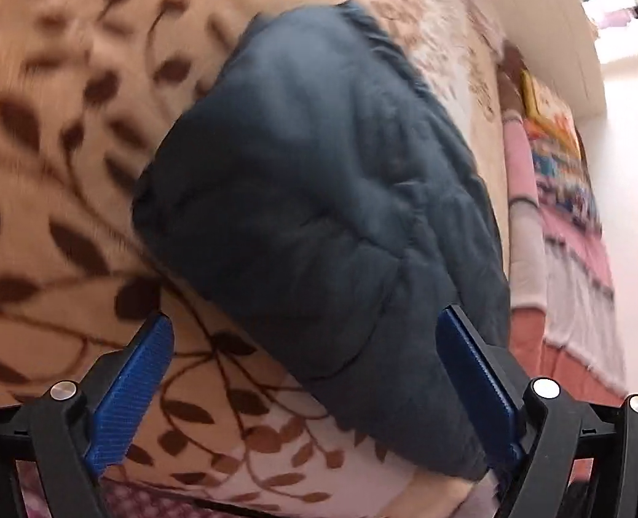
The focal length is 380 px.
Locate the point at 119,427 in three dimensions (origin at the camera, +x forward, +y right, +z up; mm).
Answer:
(73, -46, -41)

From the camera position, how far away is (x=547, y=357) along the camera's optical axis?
77.0 cm

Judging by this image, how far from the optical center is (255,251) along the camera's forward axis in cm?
15.3

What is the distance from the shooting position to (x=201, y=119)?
0.14 m

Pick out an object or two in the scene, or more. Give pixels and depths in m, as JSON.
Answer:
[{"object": "dark blue padded jacket", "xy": [329, 206], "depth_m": 0.164}, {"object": "beige leaf-patterned bed cover", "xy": [3, 70], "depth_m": 0.099}]

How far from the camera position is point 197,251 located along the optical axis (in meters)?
0.15

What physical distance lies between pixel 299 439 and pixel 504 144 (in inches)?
44.36

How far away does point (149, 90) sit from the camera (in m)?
0.16

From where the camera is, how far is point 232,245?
151mm

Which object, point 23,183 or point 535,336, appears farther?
point 535,336

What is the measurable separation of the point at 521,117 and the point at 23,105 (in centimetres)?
141.4

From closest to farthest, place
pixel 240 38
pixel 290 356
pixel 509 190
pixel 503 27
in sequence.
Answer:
pixel 290 356 < pixel 240 38 < pixel 509 190 < pixel 503 27

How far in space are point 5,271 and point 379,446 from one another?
11.71 inches

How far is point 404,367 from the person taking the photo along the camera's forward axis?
19.7 centimetres

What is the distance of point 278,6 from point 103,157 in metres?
0.20

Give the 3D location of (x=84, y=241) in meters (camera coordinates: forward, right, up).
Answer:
(0.134, -0.097, 0.005)

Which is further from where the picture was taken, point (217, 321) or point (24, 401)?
point (217, 321)

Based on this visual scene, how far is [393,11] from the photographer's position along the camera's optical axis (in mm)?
454
